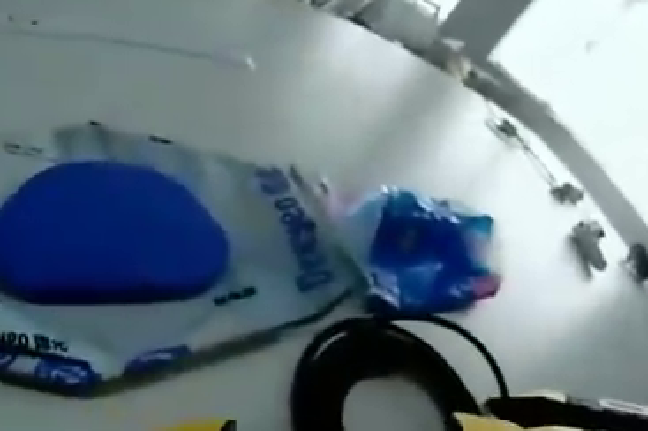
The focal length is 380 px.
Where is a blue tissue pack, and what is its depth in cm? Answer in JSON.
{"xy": [426, 251], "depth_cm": 24.8}
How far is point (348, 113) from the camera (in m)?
0.374
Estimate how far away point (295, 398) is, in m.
0.144
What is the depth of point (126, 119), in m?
0.200
